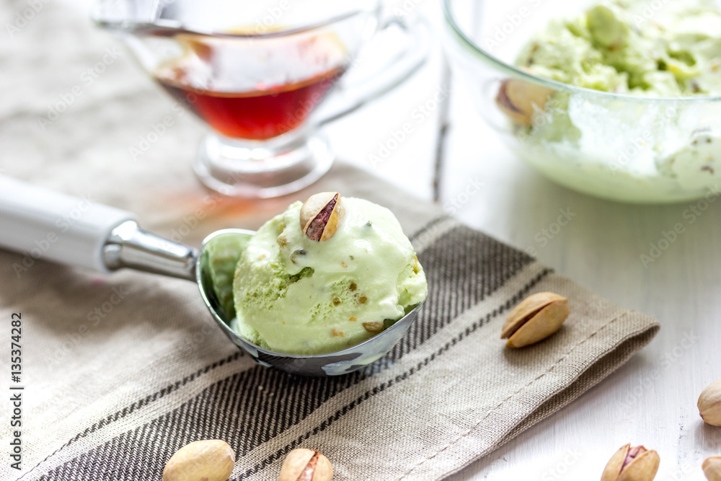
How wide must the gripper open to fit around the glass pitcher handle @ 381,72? 0.01 m.
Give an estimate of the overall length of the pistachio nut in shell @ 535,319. 0.02 m.
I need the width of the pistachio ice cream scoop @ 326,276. 0.05 m.
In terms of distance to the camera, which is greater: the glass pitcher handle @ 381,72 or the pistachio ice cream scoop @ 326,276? The glass pitcher handle.
